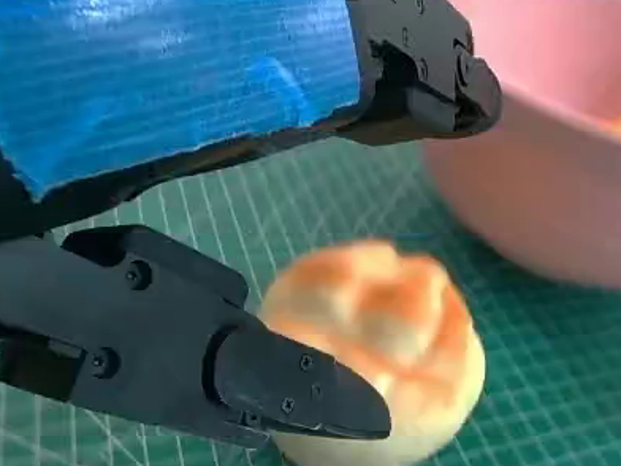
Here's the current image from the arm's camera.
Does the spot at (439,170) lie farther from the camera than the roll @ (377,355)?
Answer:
Yes.
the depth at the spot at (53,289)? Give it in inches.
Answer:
3.0 inches.
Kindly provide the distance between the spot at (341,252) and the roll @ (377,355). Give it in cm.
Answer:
3.8 centimetres.
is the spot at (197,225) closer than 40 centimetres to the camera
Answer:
Yes.
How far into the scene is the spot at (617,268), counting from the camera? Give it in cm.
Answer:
21.5 centimetres.
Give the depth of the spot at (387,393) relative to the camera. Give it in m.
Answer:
0.166 metres.
